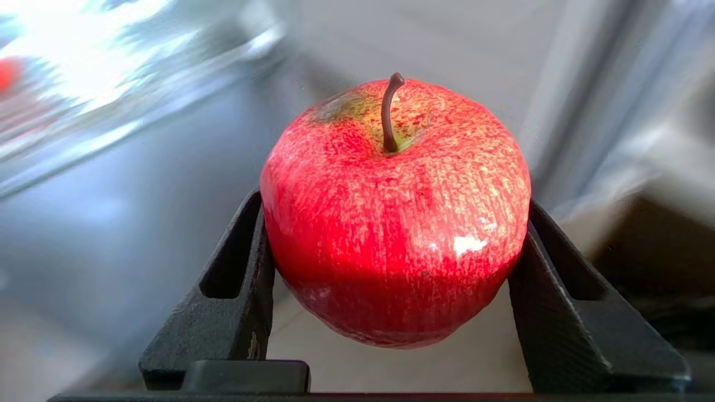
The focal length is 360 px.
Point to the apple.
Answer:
[396, 211]

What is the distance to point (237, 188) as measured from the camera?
2.589ft
